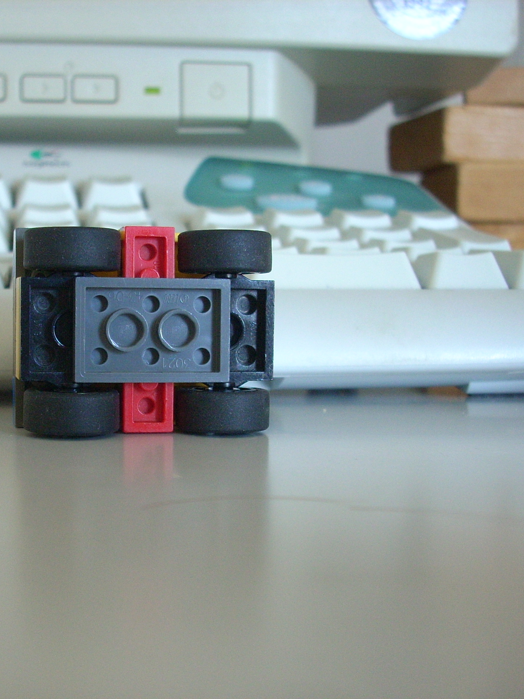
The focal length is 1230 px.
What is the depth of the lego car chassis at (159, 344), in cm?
19.9
